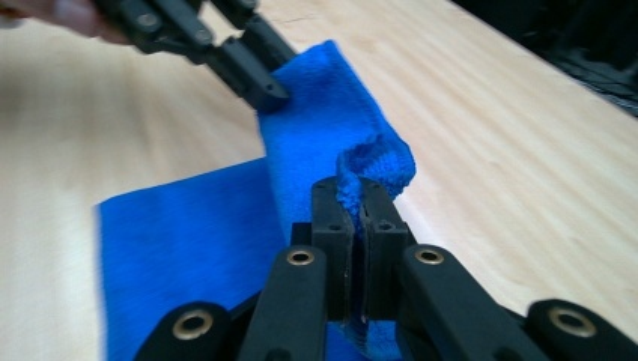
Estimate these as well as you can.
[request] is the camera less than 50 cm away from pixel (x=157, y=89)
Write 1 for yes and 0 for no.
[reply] 1
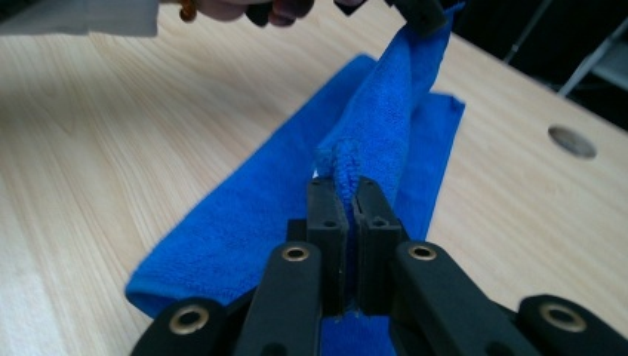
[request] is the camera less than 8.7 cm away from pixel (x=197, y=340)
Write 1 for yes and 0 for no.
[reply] 1
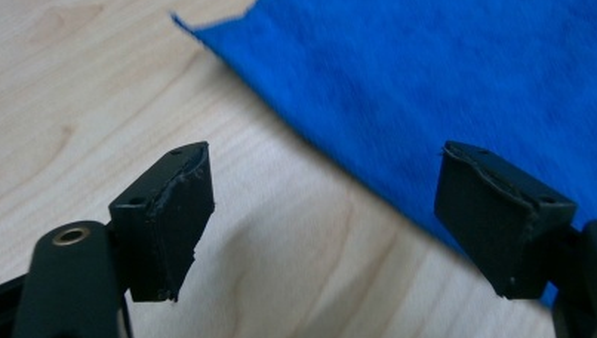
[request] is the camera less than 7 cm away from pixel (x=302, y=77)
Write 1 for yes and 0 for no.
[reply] 0
